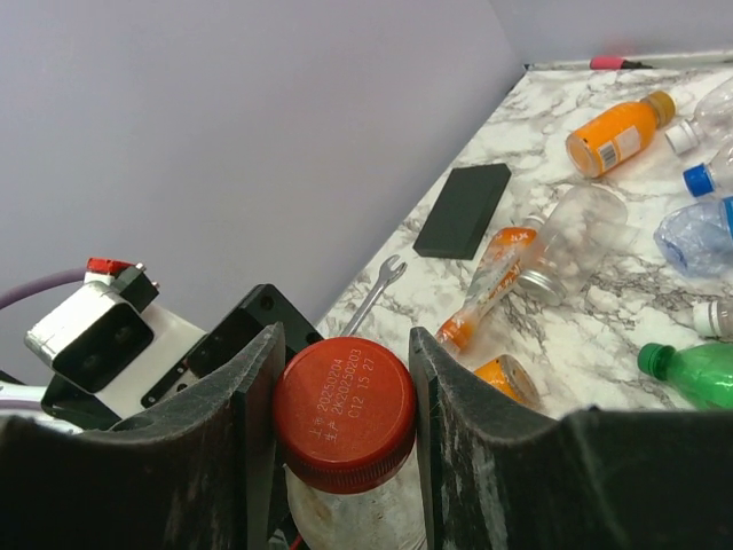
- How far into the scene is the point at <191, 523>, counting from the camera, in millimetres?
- Roughly 70 mm.
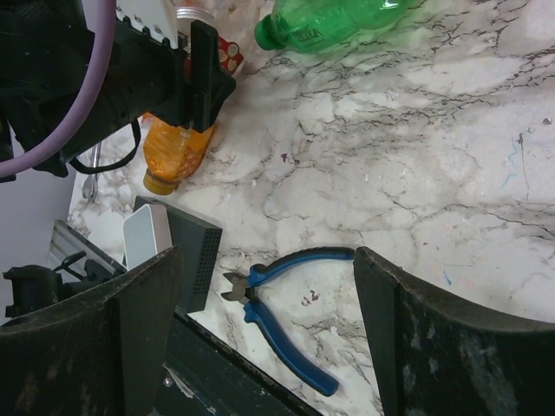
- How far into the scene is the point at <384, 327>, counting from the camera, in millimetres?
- Roughly 104 mm.
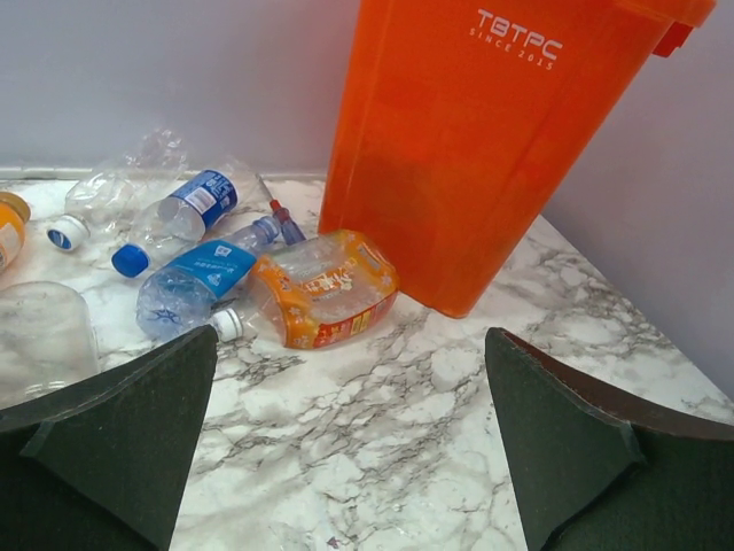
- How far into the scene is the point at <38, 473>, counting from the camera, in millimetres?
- Roughly 69 mm.
